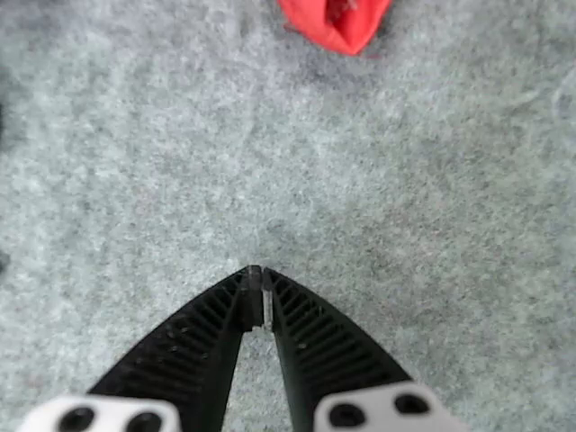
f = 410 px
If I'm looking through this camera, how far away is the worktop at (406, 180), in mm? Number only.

119

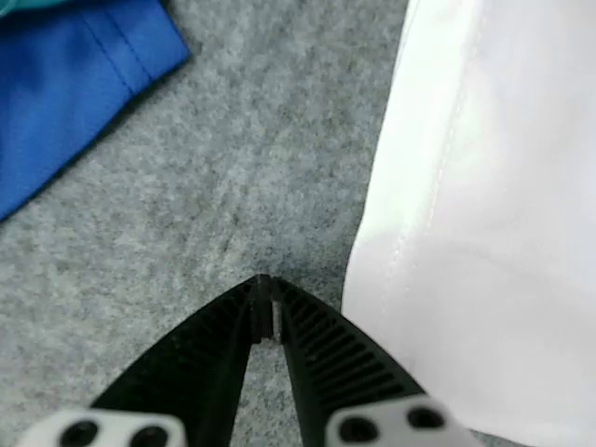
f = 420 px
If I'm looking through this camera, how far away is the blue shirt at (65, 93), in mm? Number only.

110

